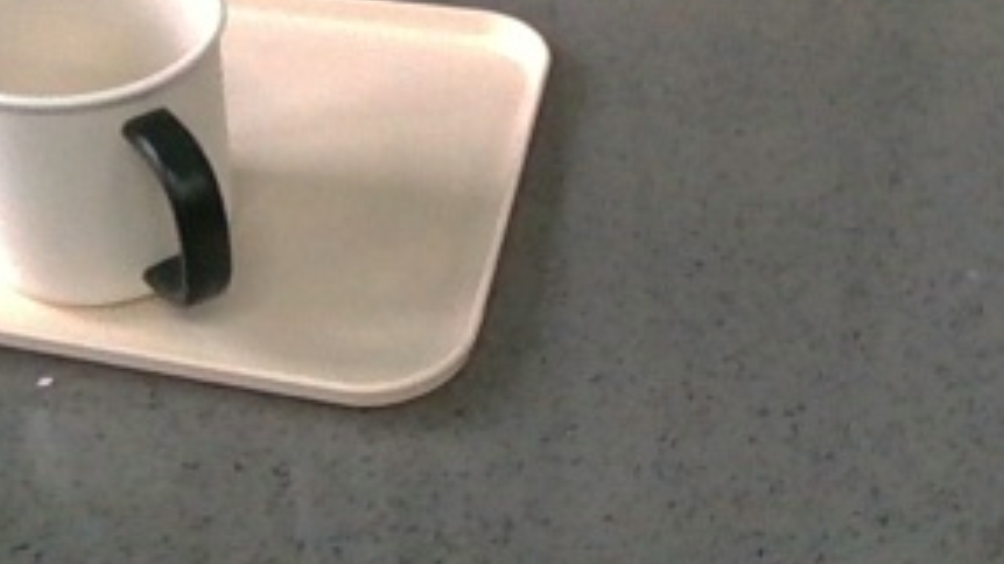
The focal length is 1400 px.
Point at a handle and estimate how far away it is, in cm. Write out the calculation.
Position in the image: (190, 278)
Edges: (166, 108), (194, 302)
Size in the image = sqrt((194 - 166)**2 + (302 - 108)**2) = 196 px
True size ~ 6.0 cm
Distance from the camera = focal length * true size / size in the image = 1400 * 6.0 / 196 = 42.9 cm
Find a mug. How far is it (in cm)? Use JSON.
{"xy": [71, 61], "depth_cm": 48.3}
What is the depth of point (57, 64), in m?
0.482
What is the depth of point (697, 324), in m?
0.451
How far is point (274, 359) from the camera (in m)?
0.435
